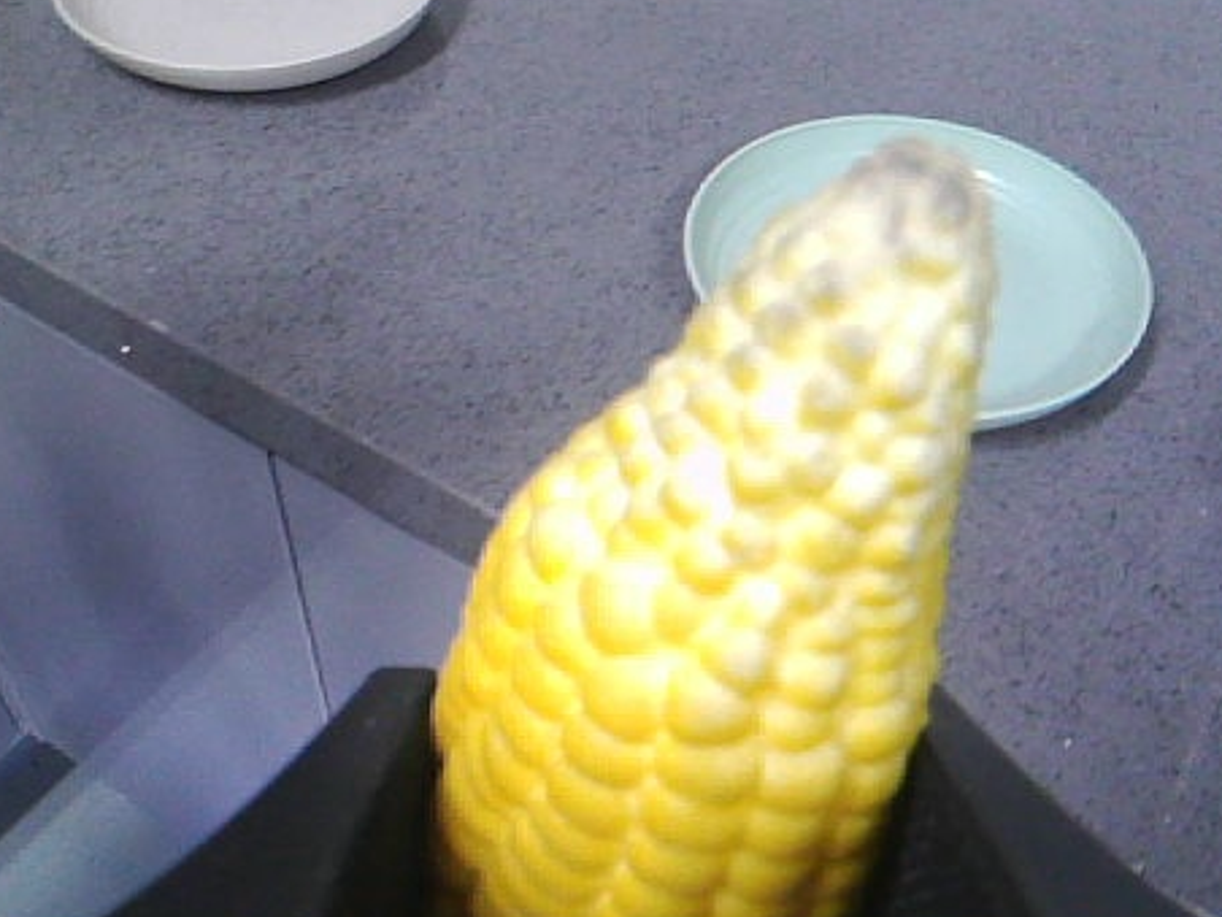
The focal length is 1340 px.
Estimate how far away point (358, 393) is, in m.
0.55
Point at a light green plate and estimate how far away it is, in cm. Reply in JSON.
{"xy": [1074, 298], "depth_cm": 58.4}
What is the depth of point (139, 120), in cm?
66.4
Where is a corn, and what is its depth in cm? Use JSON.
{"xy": [690, 672], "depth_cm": 9.3}
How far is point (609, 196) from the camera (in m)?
0.64
